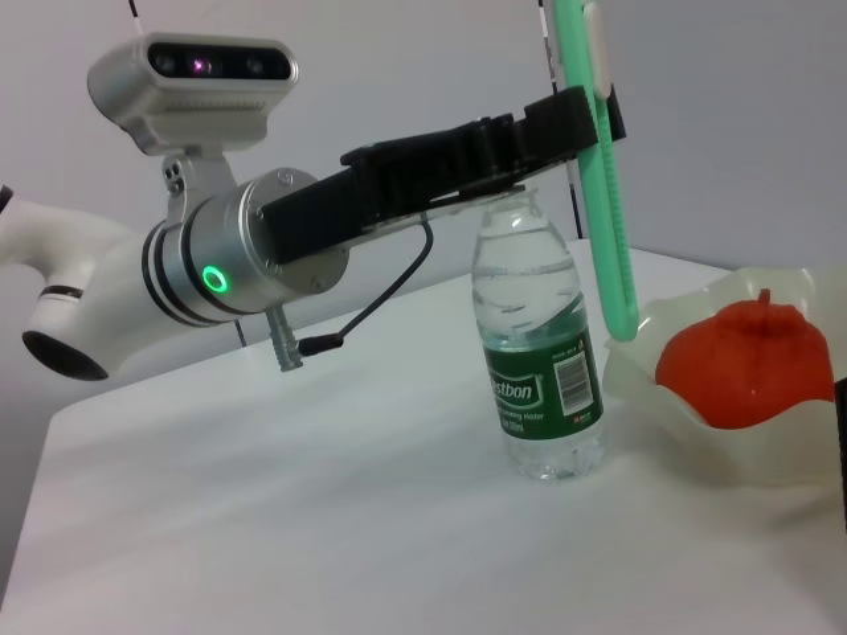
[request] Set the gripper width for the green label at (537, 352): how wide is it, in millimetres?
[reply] 56 millimetres
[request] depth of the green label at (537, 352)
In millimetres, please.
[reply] 418 millimetres
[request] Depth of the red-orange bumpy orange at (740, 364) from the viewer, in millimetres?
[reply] 430 millimetres
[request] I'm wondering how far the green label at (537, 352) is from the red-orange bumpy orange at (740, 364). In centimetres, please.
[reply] 11.0 centimetres
